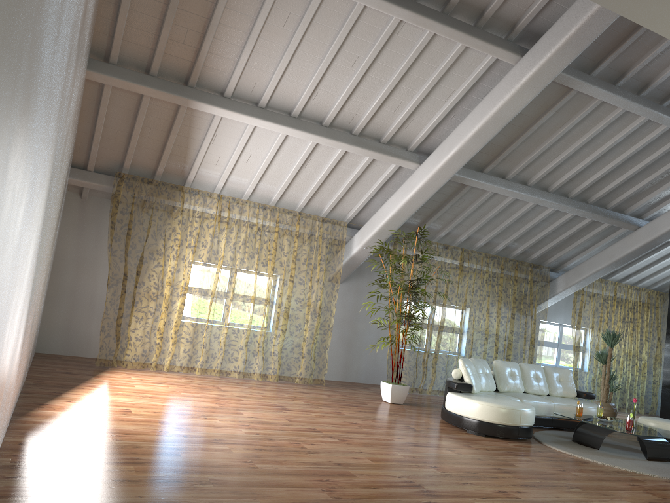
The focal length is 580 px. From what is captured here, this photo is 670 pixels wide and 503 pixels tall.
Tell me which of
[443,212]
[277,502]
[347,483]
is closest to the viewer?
[277,502]

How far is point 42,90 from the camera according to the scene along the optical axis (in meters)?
1.79

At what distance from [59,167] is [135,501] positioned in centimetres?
237

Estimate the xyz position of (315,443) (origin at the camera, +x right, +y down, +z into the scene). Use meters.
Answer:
(-0.16, 1.60, 4.84)

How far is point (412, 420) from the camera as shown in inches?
267

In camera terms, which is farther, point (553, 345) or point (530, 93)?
point (553, 345)

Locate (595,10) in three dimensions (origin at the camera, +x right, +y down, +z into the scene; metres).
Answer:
(2.45, -2.28, 5.48)

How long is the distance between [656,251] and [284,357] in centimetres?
820

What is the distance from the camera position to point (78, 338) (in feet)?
27.1

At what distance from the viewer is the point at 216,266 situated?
14839 millimetres

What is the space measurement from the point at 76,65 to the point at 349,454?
3441mm

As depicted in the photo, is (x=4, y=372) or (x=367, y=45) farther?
(x=367, y=45)

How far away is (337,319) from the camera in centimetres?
999

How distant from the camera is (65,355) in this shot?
322 inches

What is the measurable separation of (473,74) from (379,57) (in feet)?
3.80

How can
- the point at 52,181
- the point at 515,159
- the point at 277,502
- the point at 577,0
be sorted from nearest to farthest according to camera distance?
1. the point at 277,502
2. the point at 52,181
3. the point at 577,0
4. the point at 515,159

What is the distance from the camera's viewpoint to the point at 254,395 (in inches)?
274

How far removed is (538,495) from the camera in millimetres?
4201

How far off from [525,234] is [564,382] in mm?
2774

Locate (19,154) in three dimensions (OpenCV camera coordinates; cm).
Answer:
(-83, -26, 153)

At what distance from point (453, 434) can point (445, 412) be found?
703 millimetres

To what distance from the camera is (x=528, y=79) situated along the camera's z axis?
618 centimetres

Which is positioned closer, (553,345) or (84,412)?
(84,412)
